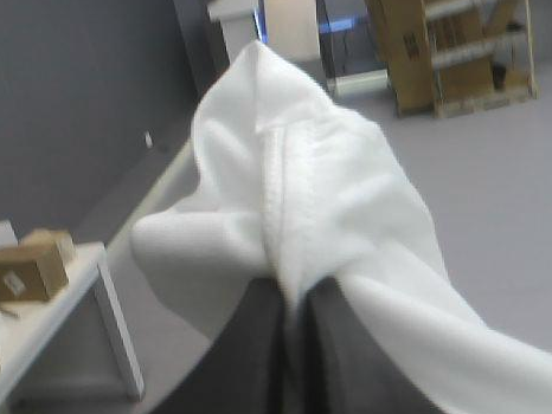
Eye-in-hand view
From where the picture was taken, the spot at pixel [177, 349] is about 2.57 meters away.
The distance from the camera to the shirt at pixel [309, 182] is 0.12 meters.
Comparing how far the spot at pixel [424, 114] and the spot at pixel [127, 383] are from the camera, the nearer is the spot at pixel [127, 383].
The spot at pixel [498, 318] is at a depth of 2.14 meters.
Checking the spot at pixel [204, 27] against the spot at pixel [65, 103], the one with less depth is the spot at pixel [65, 103].
